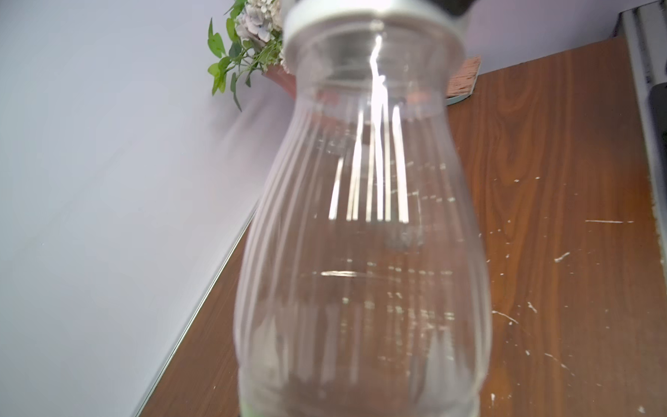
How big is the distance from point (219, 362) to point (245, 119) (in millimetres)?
536

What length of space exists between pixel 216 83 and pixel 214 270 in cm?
38.9

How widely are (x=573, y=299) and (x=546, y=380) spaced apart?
87 millimetres

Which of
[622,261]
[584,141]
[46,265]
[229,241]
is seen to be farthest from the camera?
[229,241]

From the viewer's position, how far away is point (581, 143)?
0.357 m

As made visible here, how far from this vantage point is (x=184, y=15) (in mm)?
568

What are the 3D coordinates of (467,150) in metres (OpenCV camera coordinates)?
(0.238, -0.093, 0.451)

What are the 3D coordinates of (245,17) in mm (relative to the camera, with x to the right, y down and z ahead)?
(-139, -281, 425)

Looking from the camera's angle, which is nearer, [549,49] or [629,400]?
[629,400]

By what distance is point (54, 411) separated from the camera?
15.59 inches

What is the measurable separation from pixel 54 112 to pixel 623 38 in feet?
3.018

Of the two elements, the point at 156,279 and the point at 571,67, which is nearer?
the point at 571,67

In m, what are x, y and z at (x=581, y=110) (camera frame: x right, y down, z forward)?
(0.375, -0.137, 0.389)

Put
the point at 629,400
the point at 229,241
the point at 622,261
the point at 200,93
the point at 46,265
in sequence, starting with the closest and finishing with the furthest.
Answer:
the point at 629,400 → the point at 622,261 → the point at 46,265 → the point at 200,93 → the point at 229,241

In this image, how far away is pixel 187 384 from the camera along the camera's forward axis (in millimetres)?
447

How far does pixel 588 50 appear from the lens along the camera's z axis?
1.486 feet

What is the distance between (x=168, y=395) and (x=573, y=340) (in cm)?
62.8

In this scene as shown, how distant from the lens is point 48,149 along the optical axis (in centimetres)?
40.6

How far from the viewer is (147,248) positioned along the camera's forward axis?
1.663 feet

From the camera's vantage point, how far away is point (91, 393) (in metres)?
0.433

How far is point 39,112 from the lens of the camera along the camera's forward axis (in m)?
0.400

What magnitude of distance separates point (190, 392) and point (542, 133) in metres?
0.718
